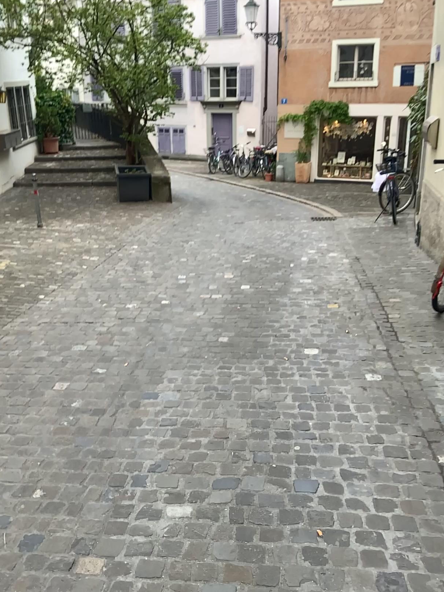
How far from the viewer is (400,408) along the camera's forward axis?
3088mm

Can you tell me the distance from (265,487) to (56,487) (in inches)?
34.7

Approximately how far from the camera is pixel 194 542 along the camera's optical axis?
2.14m

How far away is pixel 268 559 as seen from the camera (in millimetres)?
2056

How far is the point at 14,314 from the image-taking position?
472 cm

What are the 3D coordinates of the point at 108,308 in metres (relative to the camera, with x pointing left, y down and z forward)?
(0.95, 0.11, 4.87)

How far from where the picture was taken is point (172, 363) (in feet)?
12.2

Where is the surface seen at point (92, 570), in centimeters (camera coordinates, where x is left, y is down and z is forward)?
(44, 94, 202)

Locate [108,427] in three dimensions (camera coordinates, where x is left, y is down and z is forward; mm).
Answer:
(573, 664, 2967)

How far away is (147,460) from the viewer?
105 inches

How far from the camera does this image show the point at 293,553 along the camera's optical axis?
6.83ft

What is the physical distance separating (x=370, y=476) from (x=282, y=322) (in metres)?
2.06

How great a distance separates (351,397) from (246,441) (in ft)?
2.37

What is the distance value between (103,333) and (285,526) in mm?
2413

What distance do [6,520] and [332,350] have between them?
230 cm

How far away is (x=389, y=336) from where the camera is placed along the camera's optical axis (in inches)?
161

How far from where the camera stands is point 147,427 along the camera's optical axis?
2959mm
